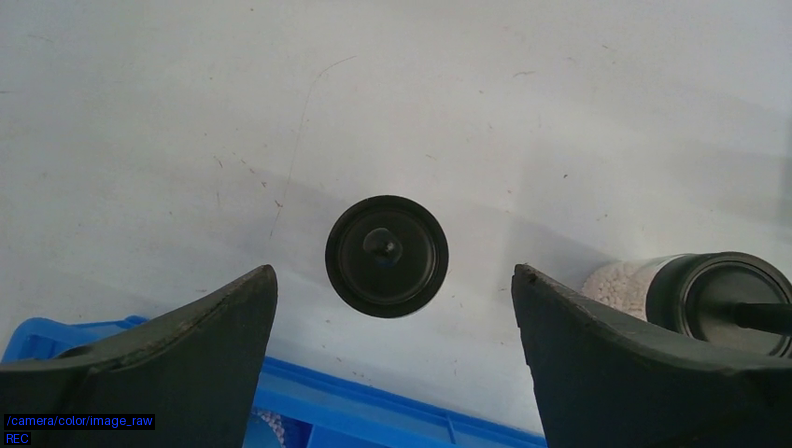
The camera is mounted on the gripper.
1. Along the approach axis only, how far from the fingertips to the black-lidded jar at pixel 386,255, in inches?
0.6 in.
